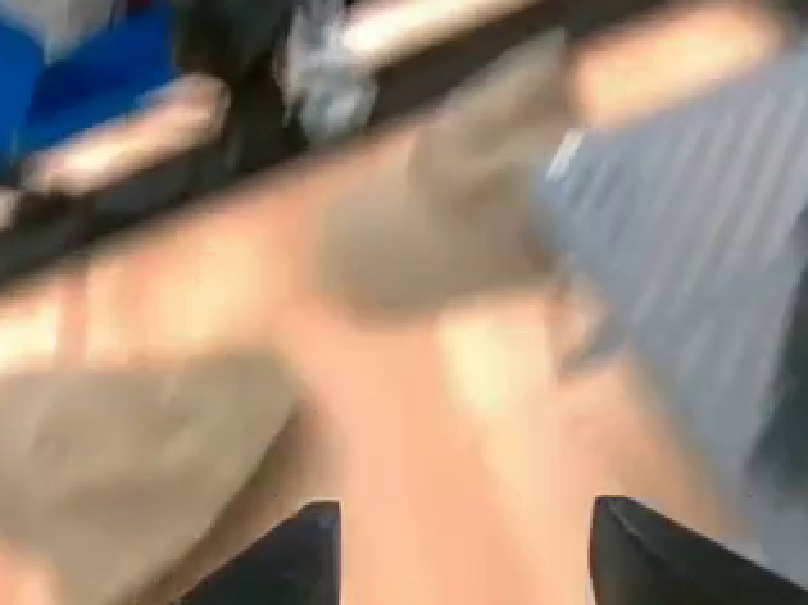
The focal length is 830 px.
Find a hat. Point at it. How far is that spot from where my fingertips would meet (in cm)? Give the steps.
Where the fingertips would meet: pixel (465, 535), depth ~ 10.9 cm
Hat: pixel (434, 234), depth ~ 52.0 cm
Forward = object depth - fingertip depth = 52.0 - 10.9 = 41.1 cm
Right of the fingertips ~ 2.1 cm
Down from the fingertips ~ -11.8 cm
Distance = sqrt(forward**2 + right**2 + down**2) = sqrt(41.1**2 + 2.1**2 + (-11.8)**2) = 42.8 cm
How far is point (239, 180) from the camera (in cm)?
67.7
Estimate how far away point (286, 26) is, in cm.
61.2
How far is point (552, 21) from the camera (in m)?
0.65
